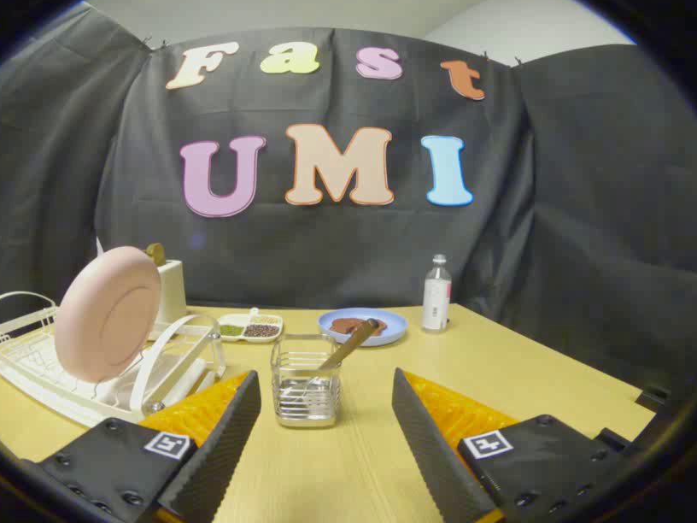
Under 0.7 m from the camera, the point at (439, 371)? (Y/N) Y.
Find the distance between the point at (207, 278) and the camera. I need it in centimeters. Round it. About 88 cm from the camera.
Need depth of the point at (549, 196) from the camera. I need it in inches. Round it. The depth is 35 in.
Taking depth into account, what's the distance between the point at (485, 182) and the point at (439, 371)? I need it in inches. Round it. Straight line: 34 in.
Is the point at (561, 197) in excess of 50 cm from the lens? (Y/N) Y.
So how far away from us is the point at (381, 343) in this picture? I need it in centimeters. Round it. About 53 cm from the camera.
